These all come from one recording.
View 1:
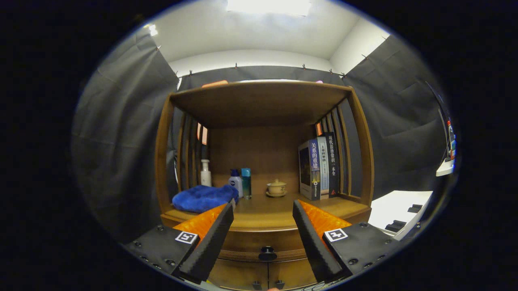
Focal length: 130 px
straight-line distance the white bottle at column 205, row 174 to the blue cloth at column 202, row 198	0.226 metres.
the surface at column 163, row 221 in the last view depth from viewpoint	0.236 metres.
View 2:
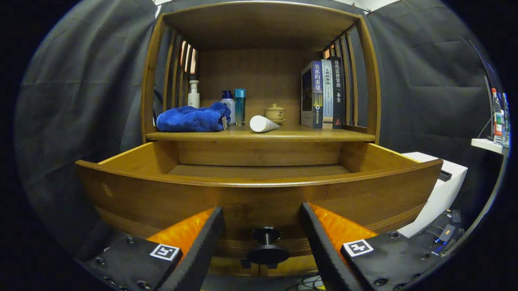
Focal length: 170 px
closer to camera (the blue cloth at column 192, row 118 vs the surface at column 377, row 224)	The surface at column 377, row 224.
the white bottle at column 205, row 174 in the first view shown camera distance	0.527 metres.
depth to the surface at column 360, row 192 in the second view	0.148 metres.
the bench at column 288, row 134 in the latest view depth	0.375 metres.
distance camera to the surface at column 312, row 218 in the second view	0.117 metres.
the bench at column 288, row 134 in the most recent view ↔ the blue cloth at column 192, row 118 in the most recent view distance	0.224 metres.
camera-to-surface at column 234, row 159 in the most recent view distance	0.470 metres.
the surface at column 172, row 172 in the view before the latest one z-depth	1.023 metres.
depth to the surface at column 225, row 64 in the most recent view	0.669 metres.
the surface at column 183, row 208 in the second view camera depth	0.149 metres.
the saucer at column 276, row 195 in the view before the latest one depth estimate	0.527 metres.
